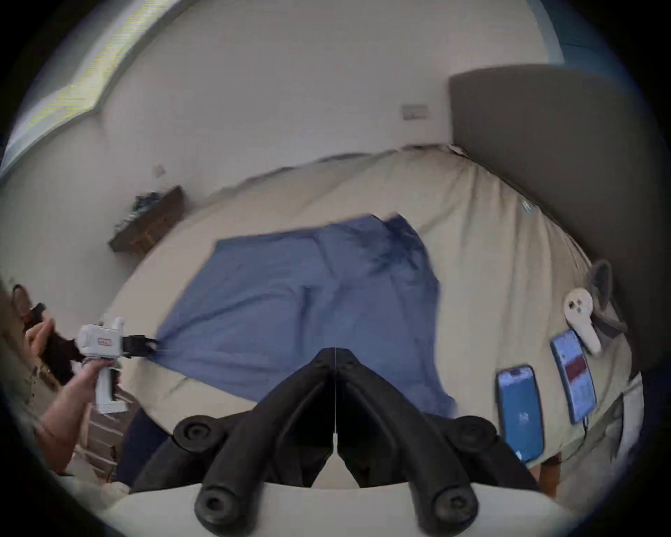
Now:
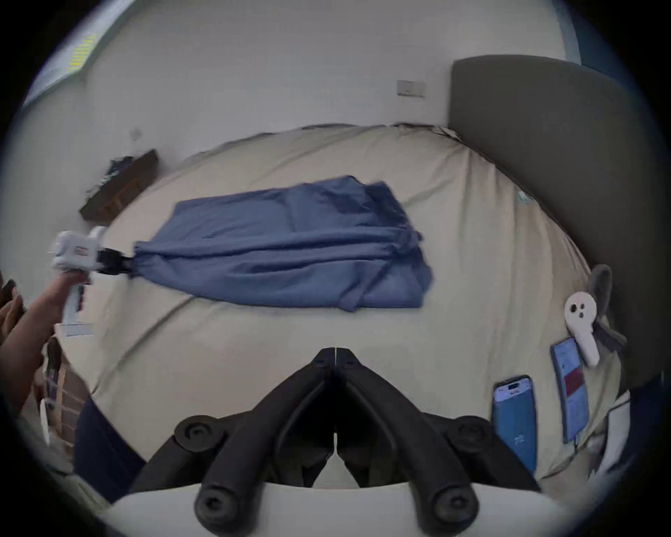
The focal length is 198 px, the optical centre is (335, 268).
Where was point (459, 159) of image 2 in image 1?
[465, 179]
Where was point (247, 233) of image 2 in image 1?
[290, 269]
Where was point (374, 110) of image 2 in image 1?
[384, 136]
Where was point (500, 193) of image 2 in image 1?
[503, 208]
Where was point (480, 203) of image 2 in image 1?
[485, 223]
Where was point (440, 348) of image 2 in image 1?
[449, 350]
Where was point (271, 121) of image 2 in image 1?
[290, 155]
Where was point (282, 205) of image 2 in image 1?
[315, 243]
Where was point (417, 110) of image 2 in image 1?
[423, 131]
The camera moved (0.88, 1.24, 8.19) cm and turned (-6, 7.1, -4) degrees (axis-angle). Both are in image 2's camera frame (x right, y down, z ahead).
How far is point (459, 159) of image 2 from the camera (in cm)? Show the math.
In image 1: (465, 179)
Lens distortion: too large to triangulate
Estimated depth ≈ 55.1 cm
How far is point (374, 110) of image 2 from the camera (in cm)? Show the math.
In image 1: (384, 136)
Lens distortion: too large to triangulate
Estimated depth ≈ 93.7 cm
